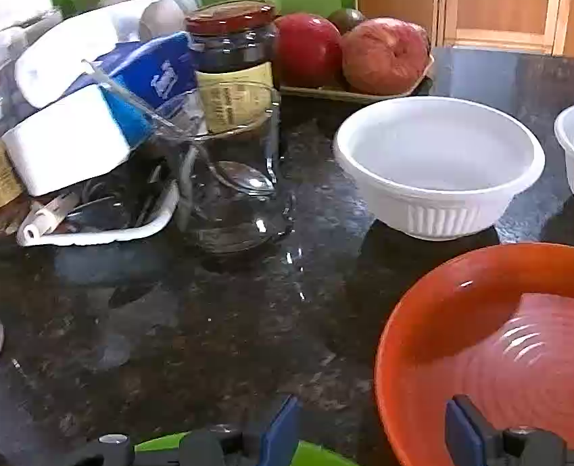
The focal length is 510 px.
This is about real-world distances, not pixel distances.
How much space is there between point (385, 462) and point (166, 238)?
0.217m

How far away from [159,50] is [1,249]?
0.205m

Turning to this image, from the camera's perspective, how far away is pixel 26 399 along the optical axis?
25.3cm

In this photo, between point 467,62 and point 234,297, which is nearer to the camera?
point 234,297

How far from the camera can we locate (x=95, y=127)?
31.7cm

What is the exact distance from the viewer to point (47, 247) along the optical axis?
36.1 centimetres

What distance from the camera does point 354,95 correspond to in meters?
0.477

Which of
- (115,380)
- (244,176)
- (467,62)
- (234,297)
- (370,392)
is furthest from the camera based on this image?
(467,62)

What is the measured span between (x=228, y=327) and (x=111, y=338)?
7.2 cm

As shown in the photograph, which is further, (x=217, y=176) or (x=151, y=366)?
(x=217, y=176)

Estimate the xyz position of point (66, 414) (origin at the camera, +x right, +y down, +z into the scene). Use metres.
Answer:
(-0.123, 0.093, 0.242)

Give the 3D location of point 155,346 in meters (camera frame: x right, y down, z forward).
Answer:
(-0.075, 0.062, 0.273)

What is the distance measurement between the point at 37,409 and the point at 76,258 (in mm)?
127

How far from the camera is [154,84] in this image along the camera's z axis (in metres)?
0.376

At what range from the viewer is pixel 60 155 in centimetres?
33.1

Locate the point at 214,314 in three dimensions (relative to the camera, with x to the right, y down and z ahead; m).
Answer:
(-0.042, 0.046, 0.288)

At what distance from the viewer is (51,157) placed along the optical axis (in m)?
0.333

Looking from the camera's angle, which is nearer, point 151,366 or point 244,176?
point 151,366

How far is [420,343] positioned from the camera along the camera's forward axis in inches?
9.40

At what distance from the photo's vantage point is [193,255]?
0.330 m

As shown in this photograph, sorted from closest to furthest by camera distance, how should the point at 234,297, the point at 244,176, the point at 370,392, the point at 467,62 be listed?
the point at 370,392
the point at 234,297
the point at 244,176
the point at 467,62

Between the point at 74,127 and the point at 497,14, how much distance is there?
253.0 cm

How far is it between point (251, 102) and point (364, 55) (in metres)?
0.143
